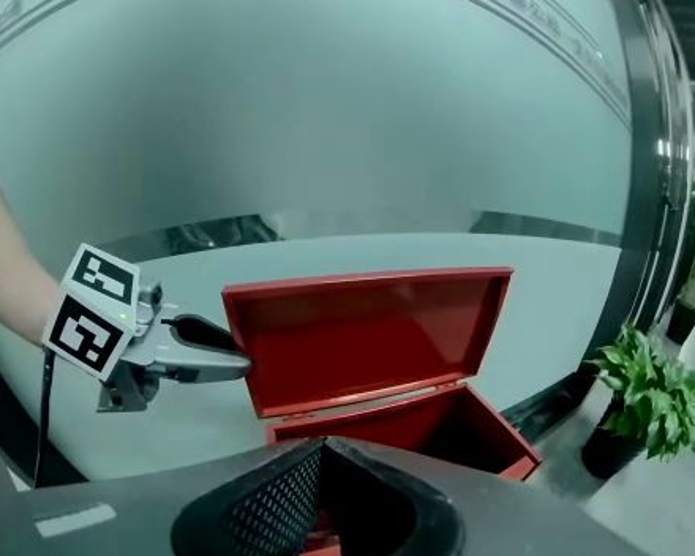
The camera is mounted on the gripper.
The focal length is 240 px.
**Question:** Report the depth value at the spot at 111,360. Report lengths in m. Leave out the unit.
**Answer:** 0.125

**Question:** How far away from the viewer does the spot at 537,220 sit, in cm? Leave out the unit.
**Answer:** 47.6

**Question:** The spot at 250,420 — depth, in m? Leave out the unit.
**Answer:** 0.357

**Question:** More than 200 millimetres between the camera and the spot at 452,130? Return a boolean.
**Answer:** true

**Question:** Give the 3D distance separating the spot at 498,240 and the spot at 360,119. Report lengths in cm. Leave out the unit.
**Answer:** 34.3

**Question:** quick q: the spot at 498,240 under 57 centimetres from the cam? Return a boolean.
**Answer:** true

